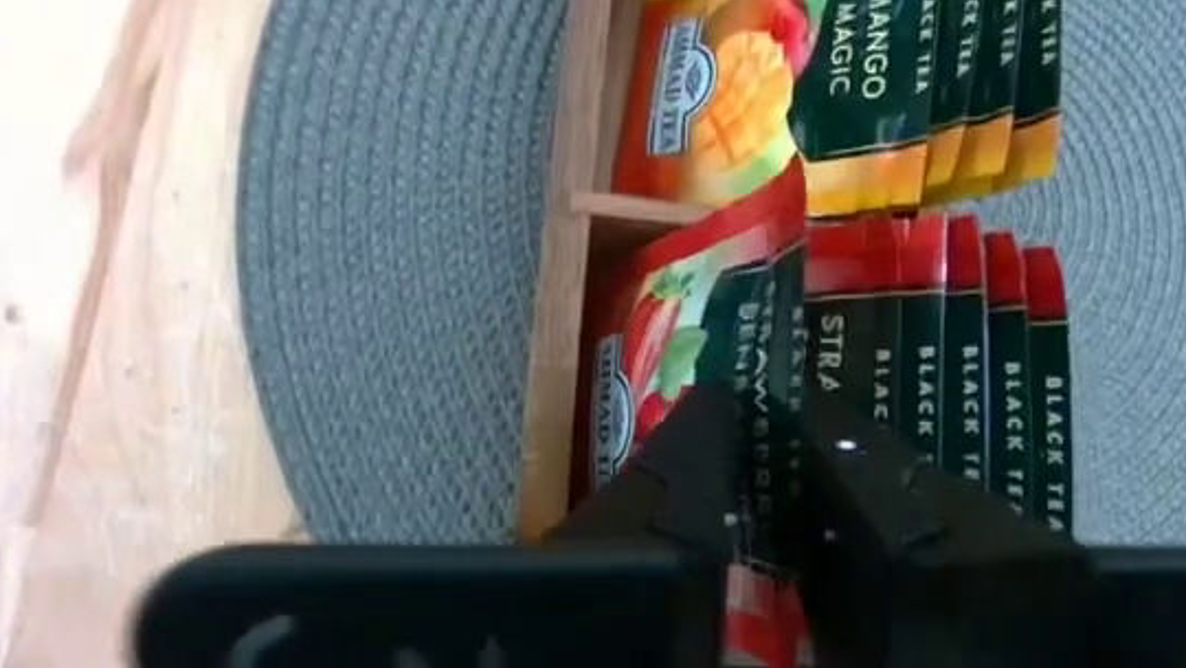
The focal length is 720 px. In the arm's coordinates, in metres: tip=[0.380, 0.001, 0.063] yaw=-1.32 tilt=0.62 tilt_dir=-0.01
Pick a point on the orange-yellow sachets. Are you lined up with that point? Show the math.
Orange-yellow sachets: pixel (879, 64)
Spot straight below the gripper: (685, 419)
Gap right in the image ≈ 0.020 m
Gap up in the image ≈ 0.056 m
Image right, in the arm's axes = (cos(yaw), sin(yaw)) = (cos(-1.32), sin(-1.32)) = (0.248, -0.969)
Image up, in the arm's axes = (-sin(yaw), cos(yaw)) = (0.969, 0.248)
Move = gap right × image right + gap up × image up = 0.020 × (0.248, -0.969) + 0.056 × (0.969, 0.248) = (0.059, -0.005) m
New position = tip + move = (0.380, 0.001) + (0.059, -0.005) = (0.439, -0.004) m
Length of the move = √(0.059² + (-0.005)²) = 0.059 m
Lined up (within 0.02 m)? 0.059 ≥ 0.02, so no
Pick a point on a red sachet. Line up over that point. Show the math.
Red sachet: pixel (752, 352)
Spot straight below the gripper: (685, 419)
Gap right in the image ≈ -0.005 m (measured in the arm's xy plane; from this camera angle, the point appears right of the landing spot)
Gap up in the image ≈ 0.006 m
Image right, in the arm's axes = (cos(yaw), sin(yaw)) = (cos(-1.32), sin(-1.32)) = (0.248, -0.969)
Image up, in the arm's axes = (-sin(yaw), cos(yaw)) = (0.969, 0.248)
Move = gap right × image right + gap up × image up = -0.005 × (0.248, -0.969) + 0.006 × (0.969, 0.248) = (0.005, 0.006) m
New position = tip + move = (0.380, 0.001) + (0.005, 0.006) = (0.385, 0.007) m
Length of the move = √(0.005² + 0.006²) = 0.008 m
Lined up before moving (within 0.02 m)? 0.008 < 0.02, so yes
